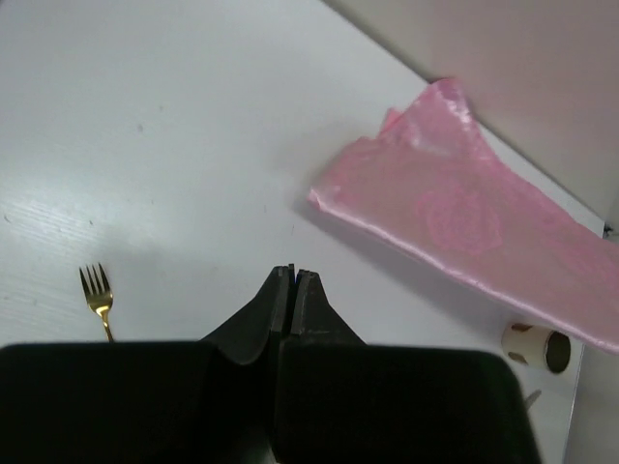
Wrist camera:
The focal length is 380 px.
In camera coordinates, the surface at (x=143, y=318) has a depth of 41 centimetres.
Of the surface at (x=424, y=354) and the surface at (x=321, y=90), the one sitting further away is the surface at (x=321, y=90).
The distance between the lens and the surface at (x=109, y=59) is 40 centimetres.
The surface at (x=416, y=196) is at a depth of 56 centimetres.
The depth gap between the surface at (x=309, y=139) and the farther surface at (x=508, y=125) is 16 centimetres.
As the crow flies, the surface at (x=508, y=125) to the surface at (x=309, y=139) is 39 centimetres.
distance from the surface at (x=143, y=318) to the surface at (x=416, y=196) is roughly 40 centimetres
